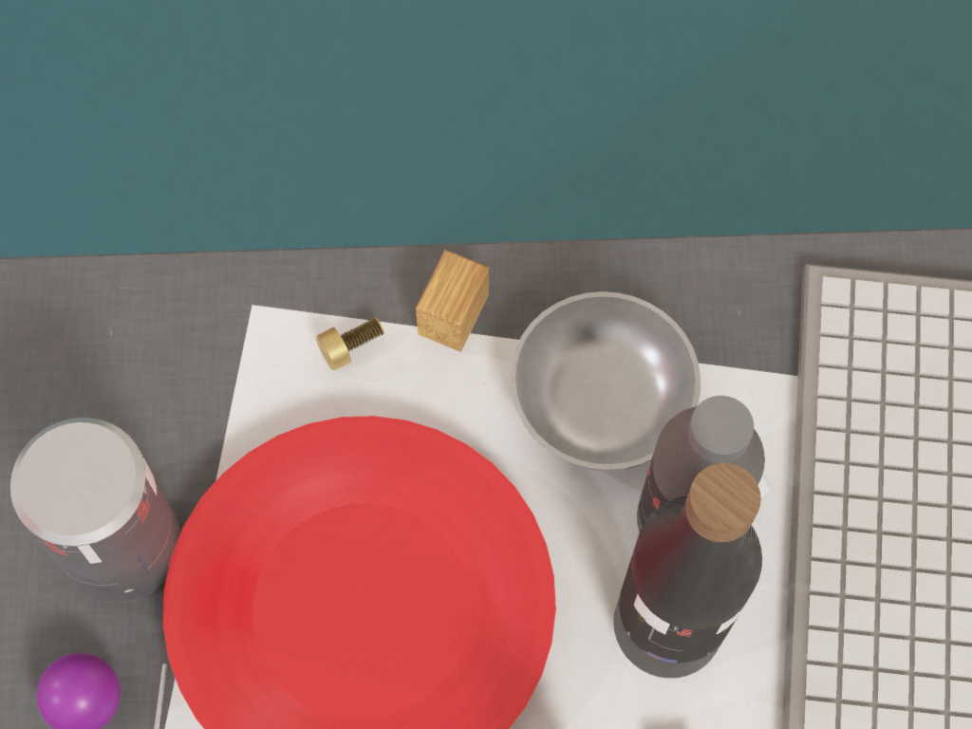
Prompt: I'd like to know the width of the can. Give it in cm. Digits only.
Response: 6.5

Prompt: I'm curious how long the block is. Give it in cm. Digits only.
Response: 5.2

